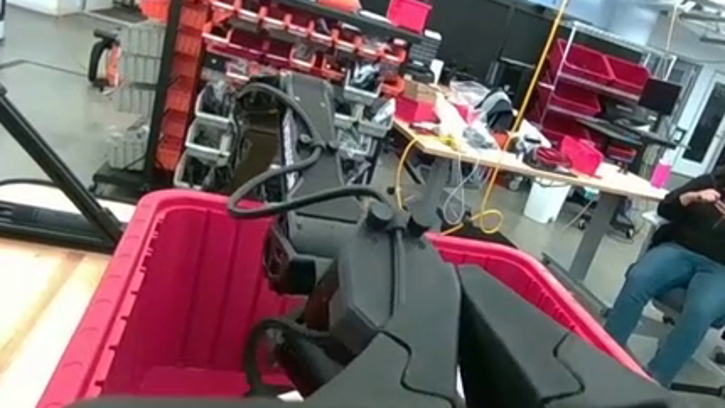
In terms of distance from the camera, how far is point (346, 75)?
7.634ft

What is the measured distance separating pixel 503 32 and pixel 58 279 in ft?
14.631

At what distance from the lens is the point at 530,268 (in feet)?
2.009

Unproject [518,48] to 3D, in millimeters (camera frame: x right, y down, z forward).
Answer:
(1373, -1366, 4640)

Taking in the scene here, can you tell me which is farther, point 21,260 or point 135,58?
point 135,58

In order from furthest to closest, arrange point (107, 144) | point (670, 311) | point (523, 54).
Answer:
1. point (523, 54)
2. point (107, 144)
3. point (670, 311)

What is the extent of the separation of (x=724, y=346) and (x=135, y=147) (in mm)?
3355

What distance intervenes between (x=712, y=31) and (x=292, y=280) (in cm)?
596.1

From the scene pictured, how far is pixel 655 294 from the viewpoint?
2.407 metres

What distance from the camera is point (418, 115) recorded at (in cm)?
268.2

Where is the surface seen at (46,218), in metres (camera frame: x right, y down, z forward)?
(-0.439, 0.020, 0.787)

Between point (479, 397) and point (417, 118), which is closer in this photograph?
point (479, 397)

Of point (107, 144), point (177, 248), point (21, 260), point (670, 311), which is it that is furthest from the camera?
point (107, 144)

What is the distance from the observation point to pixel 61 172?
2.392 ft

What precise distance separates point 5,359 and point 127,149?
256.5 centimetres

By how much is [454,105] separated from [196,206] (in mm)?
2354

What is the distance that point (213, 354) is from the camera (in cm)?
61.7

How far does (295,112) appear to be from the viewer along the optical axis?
460 mm

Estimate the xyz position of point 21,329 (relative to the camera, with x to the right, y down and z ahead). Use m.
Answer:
(-0.367, 0.136, 0.612)

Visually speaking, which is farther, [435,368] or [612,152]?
[612,152]

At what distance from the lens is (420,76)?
2.824m

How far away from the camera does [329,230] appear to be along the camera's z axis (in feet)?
1.194

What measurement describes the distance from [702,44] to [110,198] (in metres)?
5.255
